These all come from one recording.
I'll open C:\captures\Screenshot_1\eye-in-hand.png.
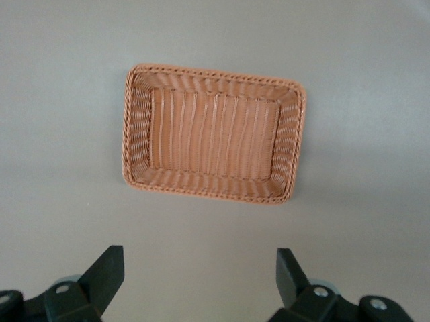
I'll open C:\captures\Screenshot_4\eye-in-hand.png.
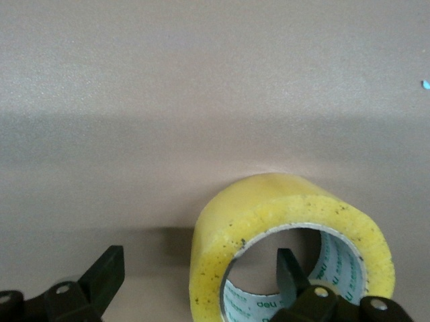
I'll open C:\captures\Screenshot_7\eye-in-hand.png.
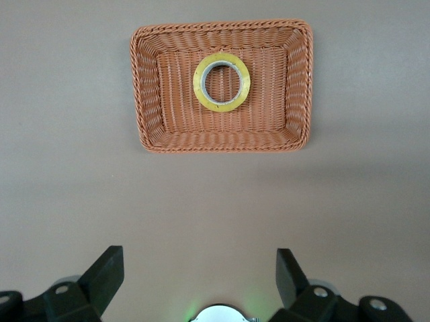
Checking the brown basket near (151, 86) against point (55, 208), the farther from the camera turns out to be point (55, 208).
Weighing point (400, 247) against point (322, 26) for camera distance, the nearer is point (322, 26).
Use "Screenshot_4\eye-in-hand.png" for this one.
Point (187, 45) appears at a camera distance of 15.2 centimetres.
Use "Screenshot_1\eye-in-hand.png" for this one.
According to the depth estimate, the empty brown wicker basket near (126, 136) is 51.2 centimetres from the camera.
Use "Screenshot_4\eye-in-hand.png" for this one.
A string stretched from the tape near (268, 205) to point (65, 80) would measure 13.5 centimetres.
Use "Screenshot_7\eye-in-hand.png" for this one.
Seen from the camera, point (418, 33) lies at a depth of 51.7 centimetres.
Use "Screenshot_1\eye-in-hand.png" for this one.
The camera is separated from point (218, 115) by 55.5 centimetres.
